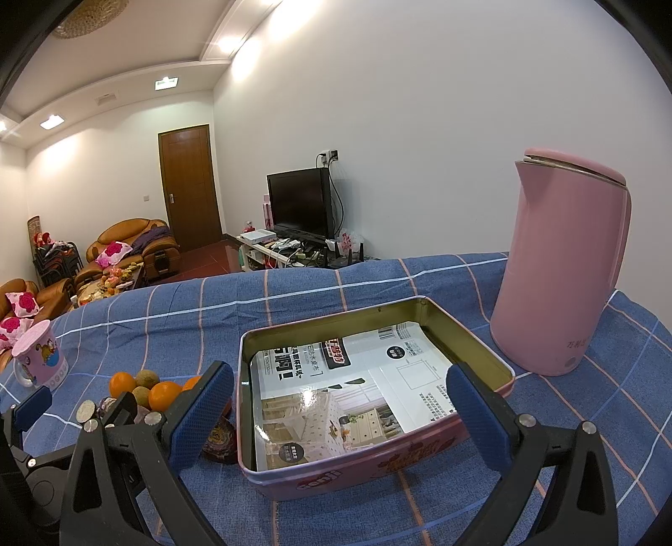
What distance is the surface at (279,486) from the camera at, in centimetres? About 11.5 cm.
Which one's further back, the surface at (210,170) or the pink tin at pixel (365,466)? The surface at (210,170).
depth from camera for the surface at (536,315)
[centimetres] About 19.5 cm.
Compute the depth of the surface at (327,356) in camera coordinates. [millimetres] About 260 mm.
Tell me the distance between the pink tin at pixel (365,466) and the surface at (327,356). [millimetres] About 141 mm.
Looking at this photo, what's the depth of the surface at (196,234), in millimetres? About 3754 mm.
